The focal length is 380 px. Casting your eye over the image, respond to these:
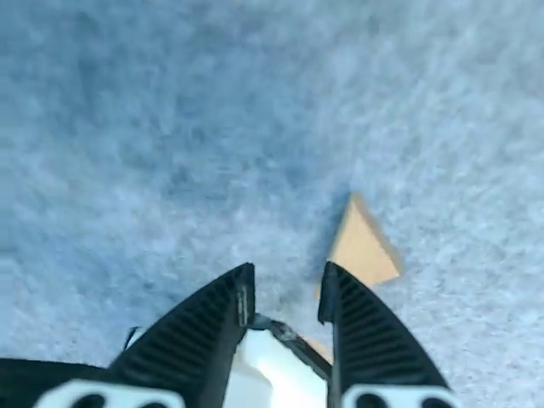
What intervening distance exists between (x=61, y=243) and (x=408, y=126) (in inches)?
5.49

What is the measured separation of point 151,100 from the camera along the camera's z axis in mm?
114

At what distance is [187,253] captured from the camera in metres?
0.150

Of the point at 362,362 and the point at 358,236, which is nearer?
the point at 362,362

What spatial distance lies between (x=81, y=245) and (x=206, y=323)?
87 millimetres

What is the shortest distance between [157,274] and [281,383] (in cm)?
7.4

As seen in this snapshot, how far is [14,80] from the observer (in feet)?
0.382

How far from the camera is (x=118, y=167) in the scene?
0.130 metres

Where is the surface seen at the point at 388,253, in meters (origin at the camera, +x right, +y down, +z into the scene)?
(0.037, 0.017, 0.132)

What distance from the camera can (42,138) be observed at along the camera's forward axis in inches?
5.02

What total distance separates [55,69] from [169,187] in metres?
0.048

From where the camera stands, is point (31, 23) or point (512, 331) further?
point (512, 331)

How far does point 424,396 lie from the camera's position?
2.96 inches

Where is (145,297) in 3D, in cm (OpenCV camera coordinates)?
(-6.0, 4.0, 16.8)

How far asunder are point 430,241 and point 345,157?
44 millimetres

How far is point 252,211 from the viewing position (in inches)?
5.26

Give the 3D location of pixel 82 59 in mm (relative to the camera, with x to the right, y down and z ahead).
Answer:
(-57, -41, 109)

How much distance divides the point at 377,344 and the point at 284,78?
2.84 inches

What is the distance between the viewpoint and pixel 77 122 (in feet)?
0.401

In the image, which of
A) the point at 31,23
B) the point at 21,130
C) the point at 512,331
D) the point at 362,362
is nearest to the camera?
the point at 362,362

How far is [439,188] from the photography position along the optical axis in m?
0.118

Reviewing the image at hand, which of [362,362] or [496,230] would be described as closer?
[362,362]

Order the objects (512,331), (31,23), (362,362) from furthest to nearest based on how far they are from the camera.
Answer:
(512,331) → (31,23) → (362,362)
